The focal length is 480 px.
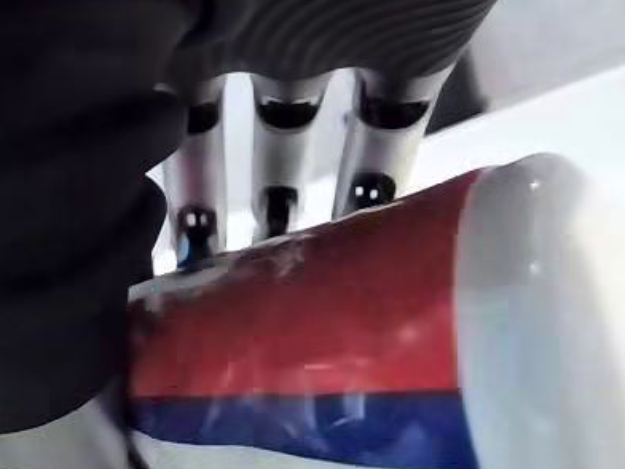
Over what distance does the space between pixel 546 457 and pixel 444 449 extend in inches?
0.43

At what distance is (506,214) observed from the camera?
0.065 meters

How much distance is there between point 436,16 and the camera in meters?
0.072

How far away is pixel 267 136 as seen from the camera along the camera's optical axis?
0.437 ft

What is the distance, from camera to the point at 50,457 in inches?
3.06

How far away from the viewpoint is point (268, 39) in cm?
7.4

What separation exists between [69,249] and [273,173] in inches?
3.39

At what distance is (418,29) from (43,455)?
0.092 m

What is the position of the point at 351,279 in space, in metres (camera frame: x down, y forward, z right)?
(0.006, 0.068, 0.005)

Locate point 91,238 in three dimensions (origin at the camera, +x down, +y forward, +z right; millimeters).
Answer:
(0, 63, -30)

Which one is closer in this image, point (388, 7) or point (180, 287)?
point (388, 7)

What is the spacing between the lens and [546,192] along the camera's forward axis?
0.219 ft

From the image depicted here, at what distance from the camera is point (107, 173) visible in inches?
2.31

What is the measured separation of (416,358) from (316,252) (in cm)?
2.2

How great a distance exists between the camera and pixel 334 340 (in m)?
0.066

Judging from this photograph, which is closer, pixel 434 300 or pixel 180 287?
pixel 434 300

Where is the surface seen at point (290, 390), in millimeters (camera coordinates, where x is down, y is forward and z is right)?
(22, 68, -3)

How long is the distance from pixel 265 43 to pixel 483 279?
4.6cm

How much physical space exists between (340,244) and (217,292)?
0.076 ft

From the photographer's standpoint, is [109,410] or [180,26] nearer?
[180,26]

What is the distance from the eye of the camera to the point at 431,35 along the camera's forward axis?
7.7 centimetres
